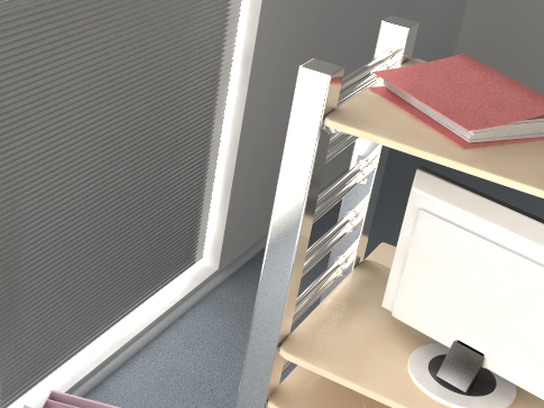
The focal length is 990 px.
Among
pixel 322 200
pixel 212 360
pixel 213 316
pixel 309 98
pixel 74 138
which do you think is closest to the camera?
pixel 309 98

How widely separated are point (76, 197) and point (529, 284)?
1491 millimetres

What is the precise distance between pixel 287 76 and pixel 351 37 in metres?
0.68

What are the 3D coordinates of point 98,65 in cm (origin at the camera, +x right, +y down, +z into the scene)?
(-52, -42, 295)

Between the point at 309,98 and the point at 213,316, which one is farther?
the point at 213,316

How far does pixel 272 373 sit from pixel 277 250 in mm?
328

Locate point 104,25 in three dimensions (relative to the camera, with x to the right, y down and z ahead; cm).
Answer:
(-50, -53, 292)

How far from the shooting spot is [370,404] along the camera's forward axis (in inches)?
97.2

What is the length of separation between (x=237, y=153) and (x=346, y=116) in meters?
1.90

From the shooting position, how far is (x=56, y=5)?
8.72 feet

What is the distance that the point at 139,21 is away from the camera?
308cm

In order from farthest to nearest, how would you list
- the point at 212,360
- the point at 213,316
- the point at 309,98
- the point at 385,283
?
the point at 213,316 > the point at 212,360 > the point at 385,283 > the point at 309,98

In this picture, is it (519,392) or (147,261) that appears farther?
(147,261)

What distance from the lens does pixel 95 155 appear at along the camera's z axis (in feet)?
10.2

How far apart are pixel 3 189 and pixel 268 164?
5.77ft

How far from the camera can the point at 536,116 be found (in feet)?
6.89

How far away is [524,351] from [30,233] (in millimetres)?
1462

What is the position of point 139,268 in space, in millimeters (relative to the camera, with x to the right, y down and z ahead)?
(-493, 241, 3688)

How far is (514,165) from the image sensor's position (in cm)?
200

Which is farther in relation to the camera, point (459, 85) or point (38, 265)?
point (38, 265)

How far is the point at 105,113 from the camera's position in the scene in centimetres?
309

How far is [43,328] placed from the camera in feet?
10.5

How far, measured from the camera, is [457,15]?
6390 mm
